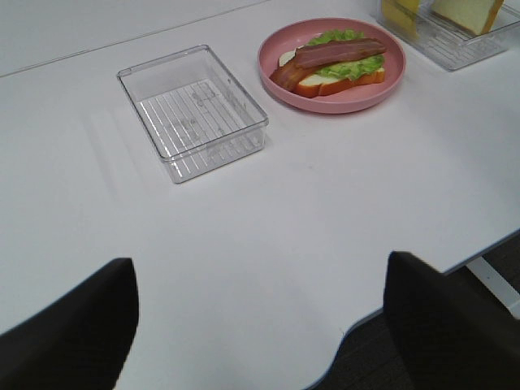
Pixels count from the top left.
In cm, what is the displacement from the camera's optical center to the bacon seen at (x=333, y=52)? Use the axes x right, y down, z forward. 10.5, -17.5, 56.4
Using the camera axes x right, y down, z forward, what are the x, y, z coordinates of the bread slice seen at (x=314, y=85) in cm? 7.6, -12.5, 54.6
